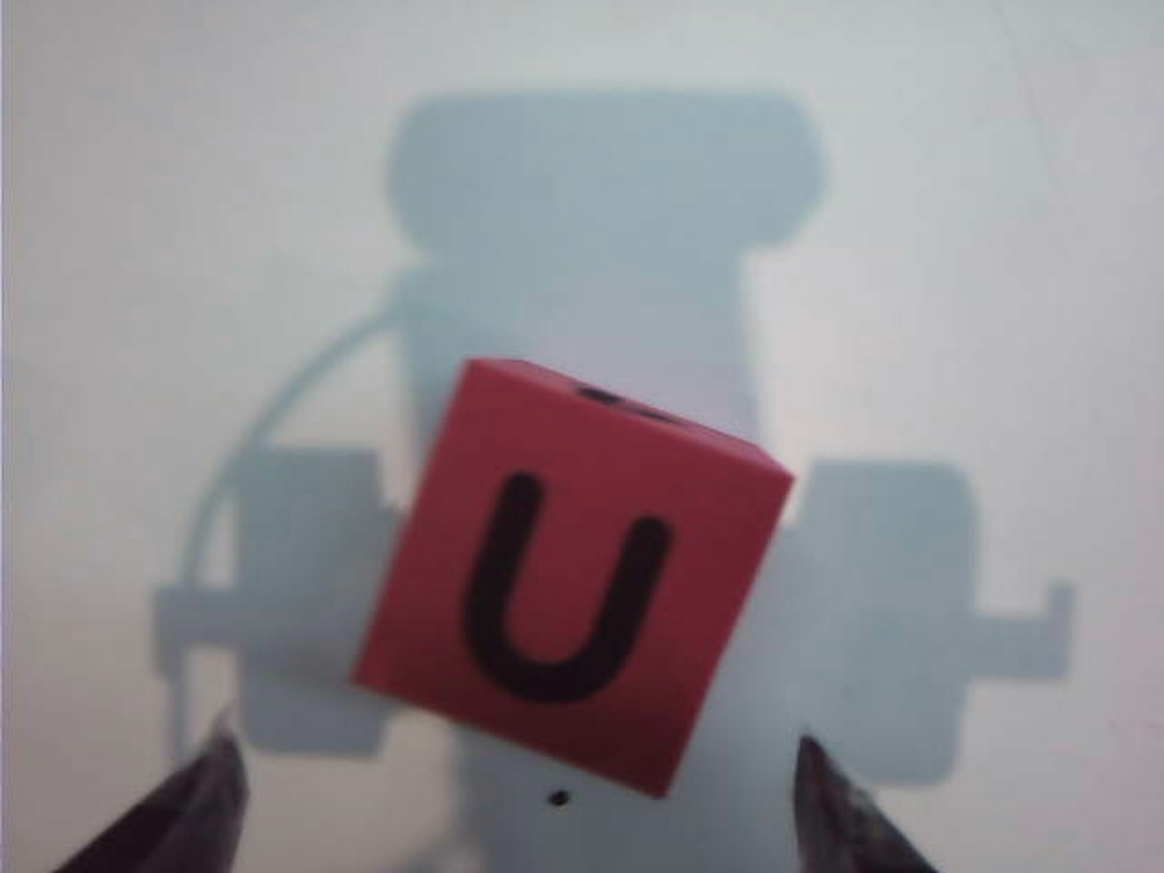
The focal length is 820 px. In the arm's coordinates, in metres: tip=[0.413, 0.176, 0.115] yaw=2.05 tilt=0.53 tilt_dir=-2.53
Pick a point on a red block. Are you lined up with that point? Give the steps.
Red block: at (588, 531)
Spot straight below the gripper: (547, 687)
Error right in the picture ≈ 0.005 m
Error up in the picture ≈ 0.023 m
Picture right, in the arm's axes = (cos(yaw), sin(yaw)) = (cos(2.05), sin(2.05)) = (-0.461, 0.887)
Picture up, in the arm's axes = (-sin(yaw), cos(yaw)) = (-0.887, -0.461)
Move = error right × picture right + error up × picture up = 0.005 × (-0.461, 0.887) + 0.023 × (-0.887, -0.461) = (-0.023, -0.006) m
New position = tip + move = (0.413, 0.176) + (-0.023, -0.006) = (0.390, 0.170) m
Length of the move = √((-0.023)² + (-0.006)²) = 0.024 m
Lined up (within 0.02 m)? 0.024 ≥ 0.02, so no
